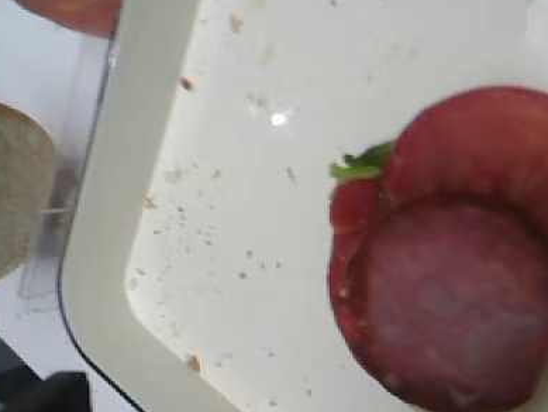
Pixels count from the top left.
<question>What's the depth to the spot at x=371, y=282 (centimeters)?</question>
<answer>17.3 cm</answer>
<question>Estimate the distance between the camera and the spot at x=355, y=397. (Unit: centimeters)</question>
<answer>22.2 cm</answer>
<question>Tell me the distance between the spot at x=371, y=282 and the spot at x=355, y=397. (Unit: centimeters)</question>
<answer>6.6 cm</answer>
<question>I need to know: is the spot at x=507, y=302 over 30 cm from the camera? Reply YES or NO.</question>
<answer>NO</answer>
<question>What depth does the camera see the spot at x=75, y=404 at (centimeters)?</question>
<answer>10.6 cm</answer>
